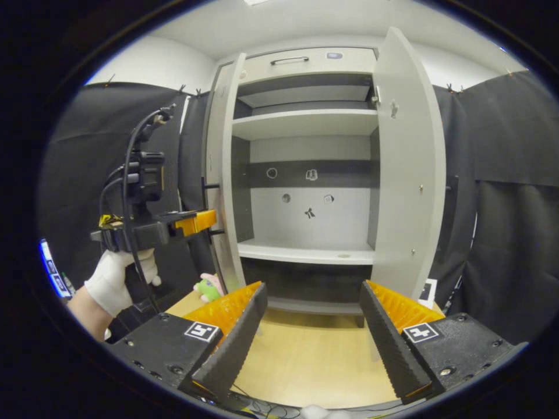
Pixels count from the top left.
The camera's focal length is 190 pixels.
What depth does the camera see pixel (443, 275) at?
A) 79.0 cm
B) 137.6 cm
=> A)
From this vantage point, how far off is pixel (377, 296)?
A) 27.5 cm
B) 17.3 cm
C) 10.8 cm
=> C)
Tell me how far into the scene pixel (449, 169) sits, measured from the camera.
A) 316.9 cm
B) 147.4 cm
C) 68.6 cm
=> C)
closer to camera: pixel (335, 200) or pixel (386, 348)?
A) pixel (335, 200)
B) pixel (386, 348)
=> B)
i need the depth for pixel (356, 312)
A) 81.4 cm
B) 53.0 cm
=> B)
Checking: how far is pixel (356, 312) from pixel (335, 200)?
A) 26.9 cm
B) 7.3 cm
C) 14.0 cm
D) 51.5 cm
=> D)
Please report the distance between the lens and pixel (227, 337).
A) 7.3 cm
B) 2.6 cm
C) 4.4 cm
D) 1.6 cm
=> A)
